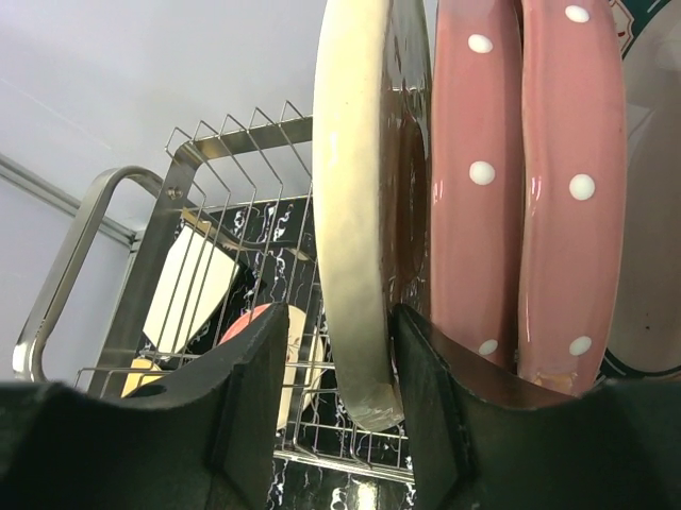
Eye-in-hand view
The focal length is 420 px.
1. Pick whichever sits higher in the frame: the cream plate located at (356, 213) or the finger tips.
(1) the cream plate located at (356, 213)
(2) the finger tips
1
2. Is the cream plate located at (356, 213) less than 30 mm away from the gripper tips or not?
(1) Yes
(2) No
2
